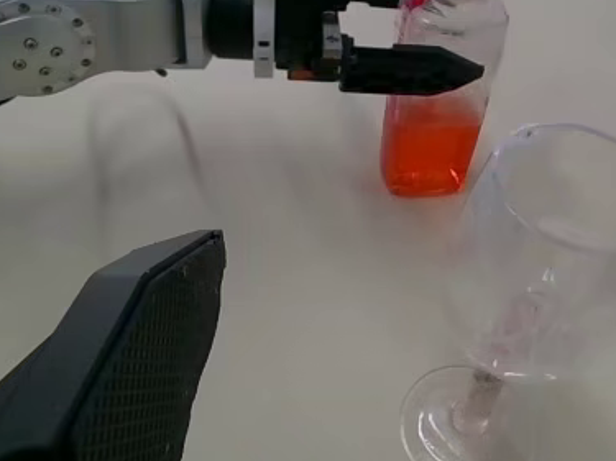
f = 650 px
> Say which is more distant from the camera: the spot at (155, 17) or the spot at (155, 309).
spot at (155, 17)
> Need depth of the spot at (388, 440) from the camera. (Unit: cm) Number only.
31.3
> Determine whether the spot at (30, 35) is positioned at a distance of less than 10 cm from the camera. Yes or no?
No.
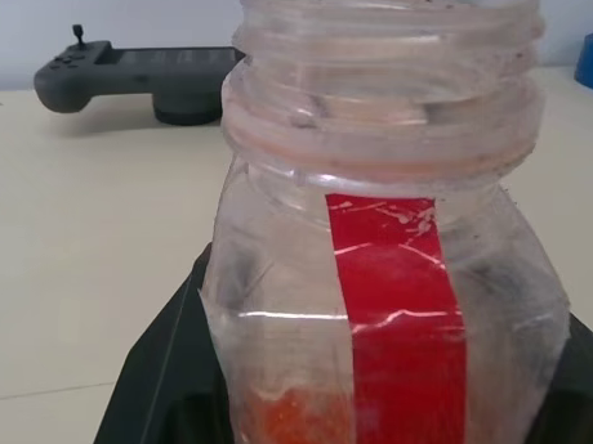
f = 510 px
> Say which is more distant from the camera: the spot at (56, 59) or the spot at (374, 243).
spot at (56, 59)
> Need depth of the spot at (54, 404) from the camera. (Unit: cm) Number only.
21.2
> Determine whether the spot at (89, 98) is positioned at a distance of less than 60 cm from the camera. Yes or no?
Yes.
